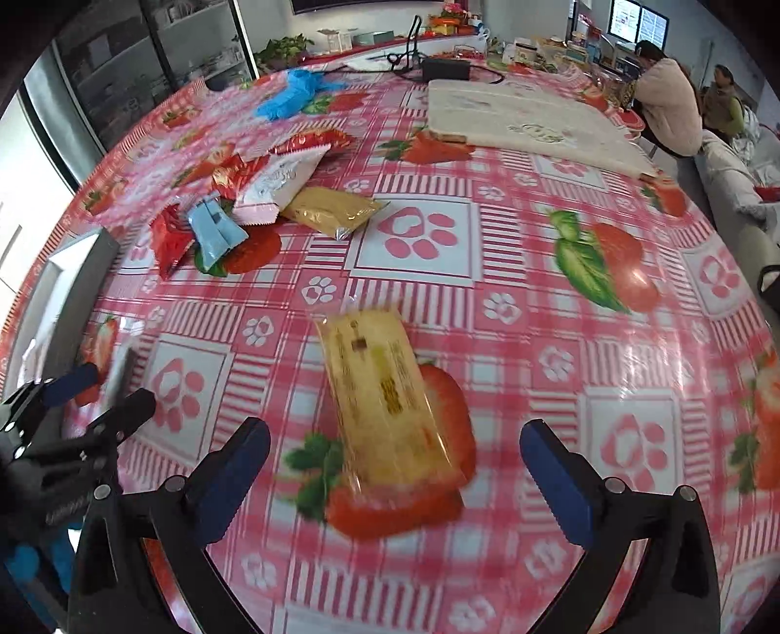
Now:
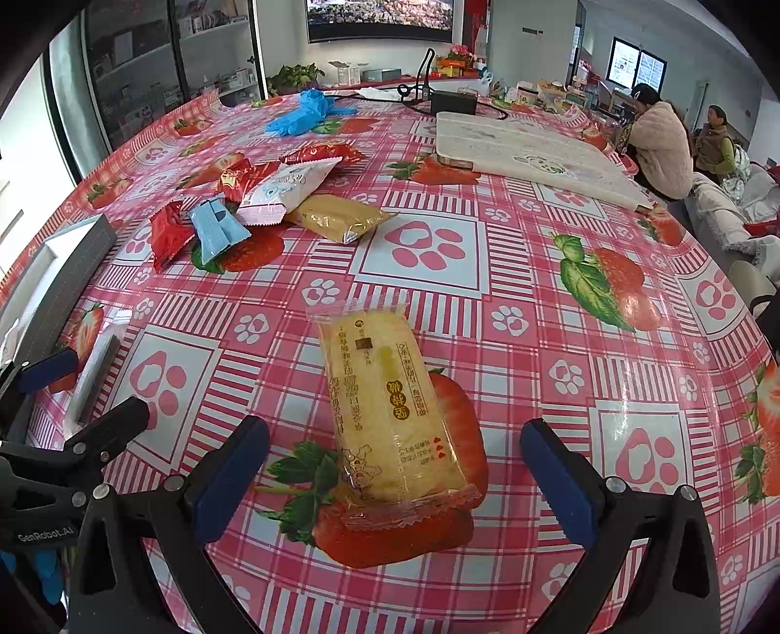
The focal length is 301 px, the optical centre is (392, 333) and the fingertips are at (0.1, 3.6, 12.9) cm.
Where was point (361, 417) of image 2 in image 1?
[358, 412]
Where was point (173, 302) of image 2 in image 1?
[183, 309]
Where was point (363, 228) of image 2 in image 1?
[355, 222]
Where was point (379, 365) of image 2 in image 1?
[373, 364]
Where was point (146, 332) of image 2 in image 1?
[161, 340]
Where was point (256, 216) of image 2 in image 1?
[251, 215]
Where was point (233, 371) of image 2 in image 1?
[245, 374]
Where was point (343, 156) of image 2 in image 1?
[332, 142]
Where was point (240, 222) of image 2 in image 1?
[236, 223]
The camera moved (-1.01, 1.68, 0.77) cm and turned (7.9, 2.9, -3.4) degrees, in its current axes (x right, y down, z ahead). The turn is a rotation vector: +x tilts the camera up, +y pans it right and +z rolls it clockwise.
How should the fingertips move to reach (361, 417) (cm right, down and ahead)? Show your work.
In image 1: (358, 412)
Lens distortion: small
With the camera's turn undone = (358, 412) rotated by (-7.9, -2.9, 3.4) degrees = (334, 456)
Shift in y = 456 - 417 = 39 px
Pixels from centre = 456 - 333 = 123 px
Depth = (focal length * move down - pixels from centre * move ahead) / shift = (301 * 1.68 - 123 * 0.77) / 39 = (505.68 - 94.71) / 39 = 410.97 / 39 = 10.5 cm
Right of the camera = (x - centre x) * depth / focal length = (361 - 392) * 10.5 / 301 = -1.1 cm
Down from the camera = (y - centre y) * depth / focal length = (417 - 333) * 10.5 / 301 = 2.9 cm
From the fingertips = (right, down, depth) - fingertips = (-1.1, 2.9, 10.5) - (0.1, 3.6, 12.9) = (-1.2, -0.7, -2.4) cm
Between the fingers? maybe
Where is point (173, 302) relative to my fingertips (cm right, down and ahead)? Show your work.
In image 1: (183, 309)
Lens distortion: significant, but it mostly cancels in the depth
With the camera's turn undone = (183, 309) rotated by (-7.9, -2.9, 3.4) degrees = (161, 337)
Shift in y = 337 - 302 = 35 px
Pixels from centre = 337 - 333 = 4 px
Depth = (focal length * move down - pixels from centre * move ahead) / shift = (301 * 1.68 - 4 * 0.77) / 35 = (505.68 - 3.08) / 35 = 502.6 / 35 = 14.4 cm
Right of the camera: about -13.0 cm
Down from the camera: about -1.8 cm
From the fingertips = (right, down, depth) - fingertips = (-13.0, -1.8, 14.4) - (0.1, 3.6, 12.9) = (-13.1, -5.4, 1.5) cm
Between the fingers? no
